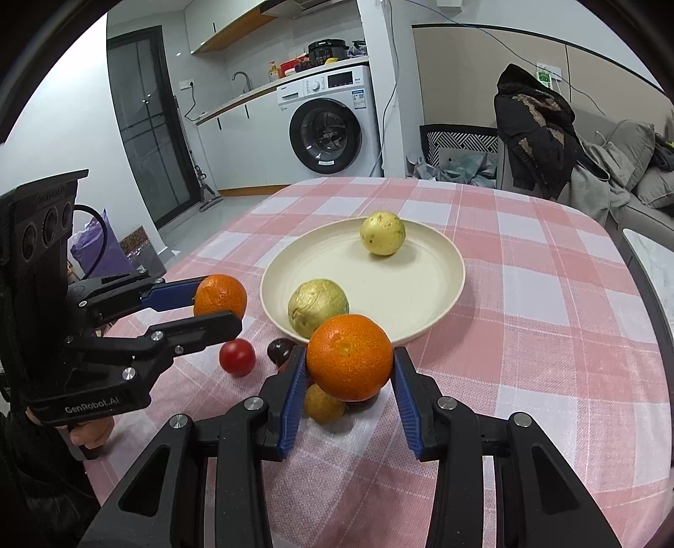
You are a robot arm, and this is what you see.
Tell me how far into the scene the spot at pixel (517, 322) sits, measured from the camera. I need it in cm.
Looks like 19 cm.
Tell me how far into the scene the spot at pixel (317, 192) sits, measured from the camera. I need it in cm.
Looks like 50 cm.
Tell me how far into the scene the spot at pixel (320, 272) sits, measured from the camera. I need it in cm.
Looks like 28 cm.
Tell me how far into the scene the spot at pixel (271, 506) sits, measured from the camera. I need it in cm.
Looks like 12 cm.
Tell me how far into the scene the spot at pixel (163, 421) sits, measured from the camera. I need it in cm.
Looks like 16 cm.
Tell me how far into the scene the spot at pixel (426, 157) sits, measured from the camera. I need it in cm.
Looks like 157 cm.
